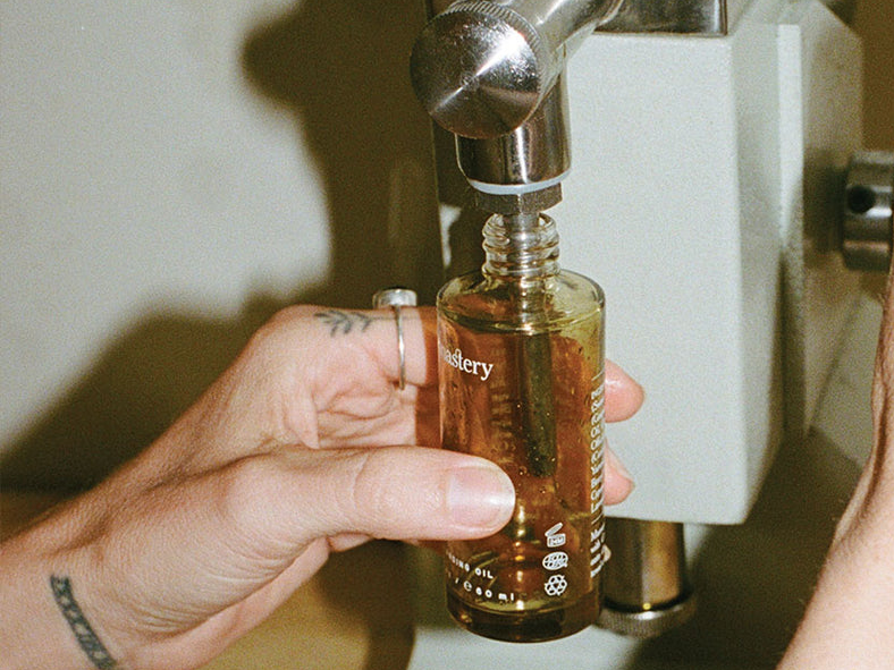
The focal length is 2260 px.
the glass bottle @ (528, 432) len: 0.101 m
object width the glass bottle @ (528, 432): 0.038 m
